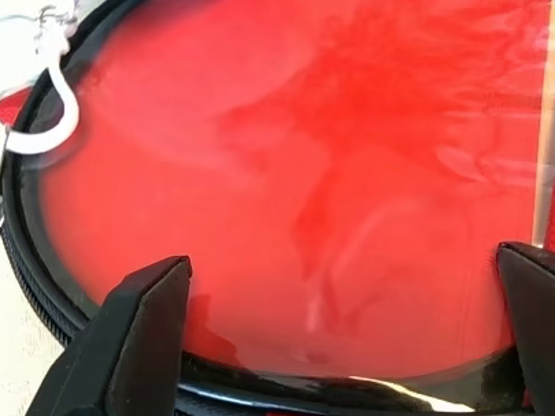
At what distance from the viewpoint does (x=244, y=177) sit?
0.15 meters

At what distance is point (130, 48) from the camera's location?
18.3cm

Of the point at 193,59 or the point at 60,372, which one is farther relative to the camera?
the point at 193,59

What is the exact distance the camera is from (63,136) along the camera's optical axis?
0.16m

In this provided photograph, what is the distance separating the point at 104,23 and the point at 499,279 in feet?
0.50

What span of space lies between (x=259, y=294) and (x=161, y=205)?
39 mm

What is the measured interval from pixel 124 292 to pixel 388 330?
58 millimetres

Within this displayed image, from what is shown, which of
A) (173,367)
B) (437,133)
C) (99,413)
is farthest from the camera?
(437,133)

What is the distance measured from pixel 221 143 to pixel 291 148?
2.0 centimetres

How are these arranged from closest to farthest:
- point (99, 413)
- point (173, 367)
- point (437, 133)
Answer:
point (99, 413), point (173, 367), point (437, 133)

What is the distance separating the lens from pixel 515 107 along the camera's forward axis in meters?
0.14

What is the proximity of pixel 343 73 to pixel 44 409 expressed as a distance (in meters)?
0.13

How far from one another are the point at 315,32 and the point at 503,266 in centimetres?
10.0

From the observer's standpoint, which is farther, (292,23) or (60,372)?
(292,23)

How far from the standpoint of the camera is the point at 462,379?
110mm

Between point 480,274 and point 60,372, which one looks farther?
point 480,274

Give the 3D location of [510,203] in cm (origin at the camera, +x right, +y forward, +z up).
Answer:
(5.7, 13.0, 0.1)

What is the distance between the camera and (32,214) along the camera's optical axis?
15.1 centimetres

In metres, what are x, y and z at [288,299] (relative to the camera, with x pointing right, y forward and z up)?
(0.003, 0.128, -0.022)

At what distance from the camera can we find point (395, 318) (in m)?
0.12

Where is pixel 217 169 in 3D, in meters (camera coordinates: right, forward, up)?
(-0.016, 0.152, 0.011)

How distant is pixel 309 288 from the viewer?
0.13 metres

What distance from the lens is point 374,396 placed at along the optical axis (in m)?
0.11
